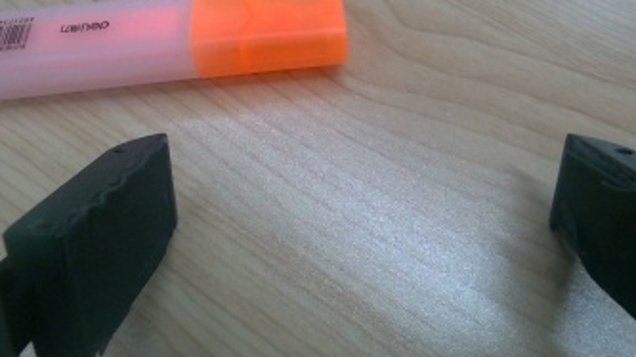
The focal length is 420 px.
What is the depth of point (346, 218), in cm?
9.9
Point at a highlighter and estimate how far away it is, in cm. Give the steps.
Pixel: (230, 31)
Endpoints: (127, 1), (136, 83)
Size in the image = √((136 − 127)² + (83 − 1)²) = 82 px
Physical size ≈ 2.2 cm
Depth = focal length × physical size ÷ size in the image = 420 × 2.2 ÷ 82 = 11.3 cm
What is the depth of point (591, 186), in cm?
7.3
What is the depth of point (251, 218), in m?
0.099
